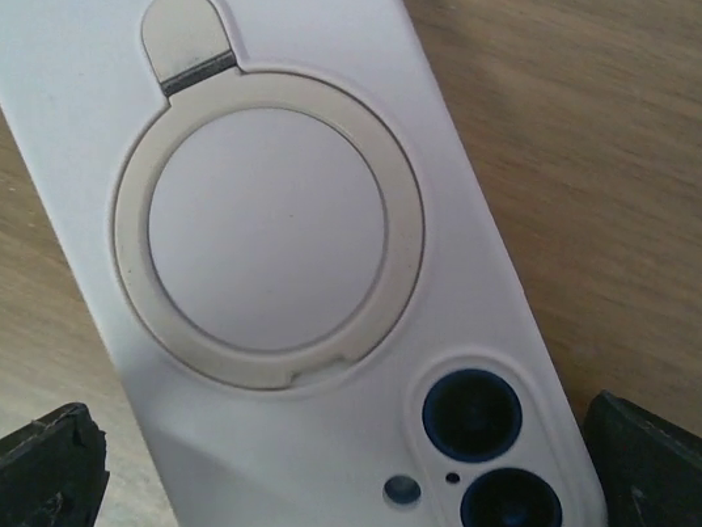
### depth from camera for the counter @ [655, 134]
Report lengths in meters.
around 0.095 m

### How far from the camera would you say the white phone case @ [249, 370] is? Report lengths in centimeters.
around 8.7 cm

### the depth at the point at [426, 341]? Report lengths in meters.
around 0.085 m

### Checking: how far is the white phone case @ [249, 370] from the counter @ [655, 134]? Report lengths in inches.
around 3.4 in

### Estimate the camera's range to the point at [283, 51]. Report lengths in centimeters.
around 8.8 cm

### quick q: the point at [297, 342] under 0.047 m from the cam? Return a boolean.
false

